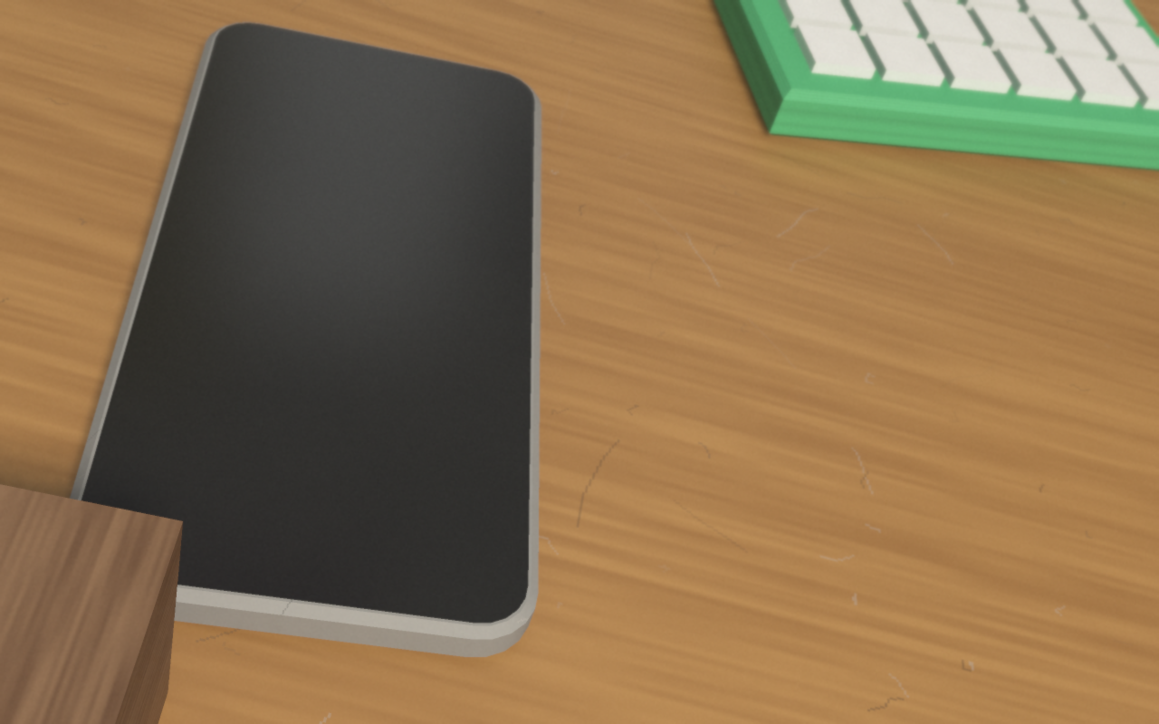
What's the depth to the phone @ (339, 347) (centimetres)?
25.9 cm
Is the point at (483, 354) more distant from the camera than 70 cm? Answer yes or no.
no
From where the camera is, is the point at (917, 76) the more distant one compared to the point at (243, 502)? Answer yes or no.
yes
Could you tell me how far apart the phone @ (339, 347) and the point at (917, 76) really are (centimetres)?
17.4 cm
